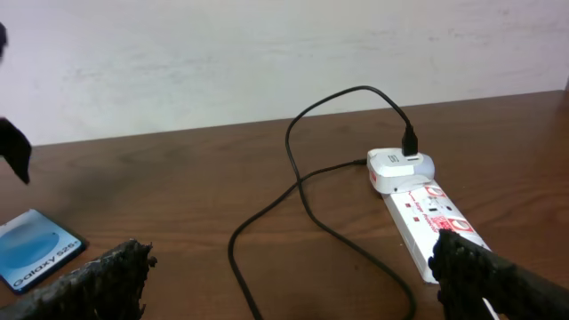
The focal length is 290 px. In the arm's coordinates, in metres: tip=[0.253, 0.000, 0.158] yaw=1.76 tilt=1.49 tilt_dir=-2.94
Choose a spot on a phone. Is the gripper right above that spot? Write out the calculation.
Phone: at (38, 245)
Where the gripper would land: below the picture
Offset right in the picture ≈ -0.318 m
Offset up in the picture ≈ 0.185 m
Picture right, in the arm's axes = (cos(yaw), sin(yaw)) = (cos(1.76), sin(1.76)) = (-0.188, 0.982)
Picture up, in the arm's axes = (-sin(yaw), cos(yaw)) = (-0.982, -0.188)
Move = offset right * picture right + offset up * picture up = -0.318 * (-0.188, 0.982) + 0.185 * (-0.982, -0.188) = (-0.122, -0.347) m
New position = tip + move = (0.253, 0.000) + (-0.122, -0.347) = (0.131, -0.347) m
Distance to move = sqrt((-0.122)^2 + (-0.347)^2) = 0.368 m
Lined up (within 0.02 m)? 0.368 >= 0.02, so no
